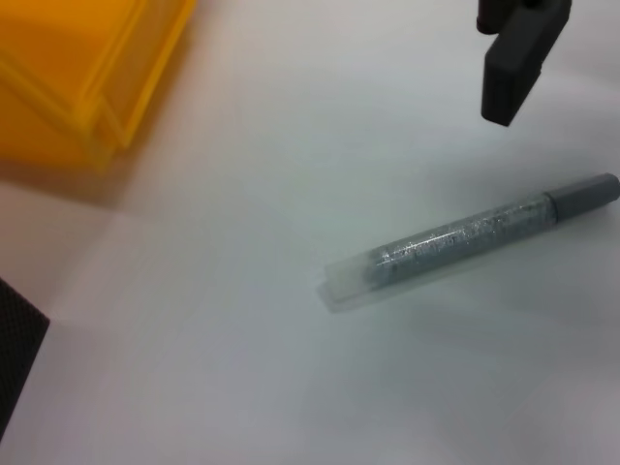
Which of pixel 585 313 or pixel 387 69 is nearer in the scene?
pixel 585 313

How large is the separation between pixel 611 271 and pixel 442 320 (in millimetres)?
75

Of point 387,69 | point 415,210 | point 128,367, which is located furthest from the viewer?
point 387,69

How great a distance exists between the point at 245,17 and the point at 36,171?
0.426 ft

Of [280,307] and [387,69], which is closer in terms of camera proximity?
[280,307]

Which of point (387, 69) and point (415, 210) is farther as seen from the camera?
point (387, 69)

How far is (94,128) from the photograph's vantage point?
0.689 ft

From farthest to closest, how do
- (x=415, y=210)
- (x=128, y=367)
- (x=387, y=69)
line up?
(x=387, y=69)
(x=415, y=210)
(x=128, y=367)

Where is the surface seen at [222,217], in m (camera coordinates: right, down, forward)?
(-0.035, -0.008, 0.253)

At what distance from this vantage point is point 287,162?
0.873 feet

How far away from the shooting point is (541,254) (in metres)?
0.248

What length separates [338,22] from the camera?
1.007ft

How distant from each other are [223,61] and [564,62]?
16.8 cm

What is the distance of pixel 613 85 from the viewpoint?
0.288 meters

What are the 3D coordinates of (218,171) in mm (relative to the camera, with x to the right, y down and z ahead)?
(-38, -28, 263)

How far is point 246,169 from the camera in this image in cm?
26.4

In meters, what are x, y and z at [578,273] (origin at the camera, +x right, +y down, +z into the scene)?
(0.113, 0.016, 0.244)

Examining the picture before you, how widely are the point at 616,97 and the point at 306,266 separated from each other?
17.3 cm

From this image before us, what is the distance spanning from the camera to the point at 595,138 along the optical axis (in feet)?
0.899

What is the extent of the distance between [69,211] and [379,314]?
138 millimetres

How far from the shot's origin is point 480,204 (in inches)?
10.12

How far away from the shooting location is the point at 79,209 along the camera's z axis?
254mm

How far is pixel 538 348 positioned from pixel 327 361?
0.268 ft
